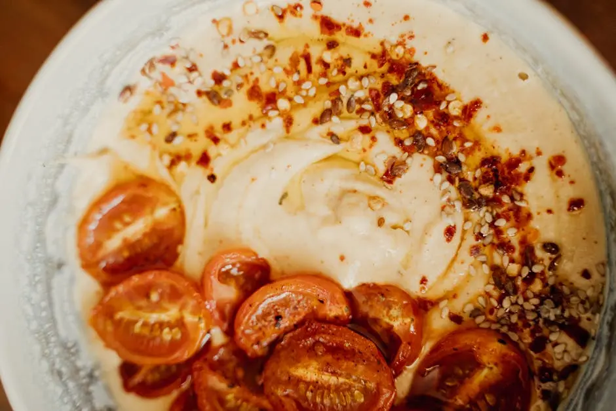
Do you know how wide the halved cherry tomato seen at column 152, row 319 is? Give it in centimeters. That'd be about 2.3 cm.
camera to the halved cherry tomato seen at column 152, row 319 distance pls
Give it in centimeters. Maybe 20.4 cm.
